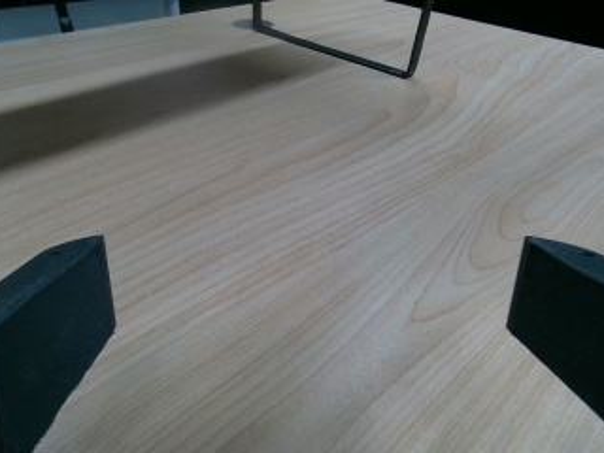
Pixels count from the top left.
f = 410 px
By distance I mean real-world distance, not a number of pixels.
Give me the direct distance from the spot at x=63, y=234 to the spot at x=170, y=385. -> 8.5 cm
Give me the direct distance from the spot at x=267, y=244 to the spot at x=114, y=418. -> 8.2 cm
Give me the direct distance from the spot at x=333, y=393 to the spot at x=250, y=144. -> 15.0 cm
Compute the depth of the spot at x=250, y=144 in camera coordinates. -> 22.7 cm
